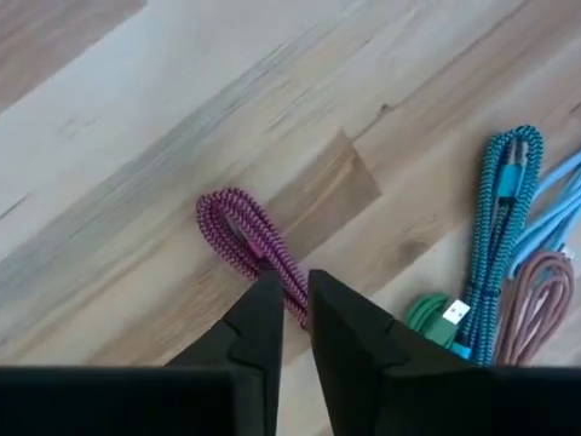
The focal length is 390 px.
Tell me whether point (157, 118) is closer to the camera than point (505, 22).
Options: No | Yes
Yes
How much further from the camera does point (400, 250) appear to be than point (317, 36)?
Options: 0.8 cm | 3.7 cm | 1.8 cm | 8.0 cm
3.7 cm
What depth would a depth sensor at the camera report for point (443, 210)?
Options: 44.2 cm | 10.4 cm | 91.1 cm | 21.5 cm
21.5 cm
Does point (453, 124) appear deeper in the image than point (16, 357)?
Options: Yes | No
Yes
